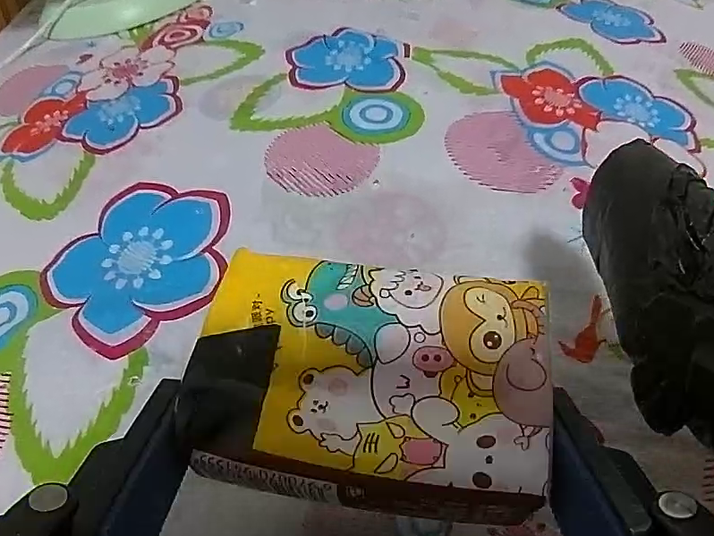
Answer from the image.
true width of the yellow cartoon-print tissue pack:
1.9 in
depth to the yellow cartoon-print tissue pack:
4.1 in
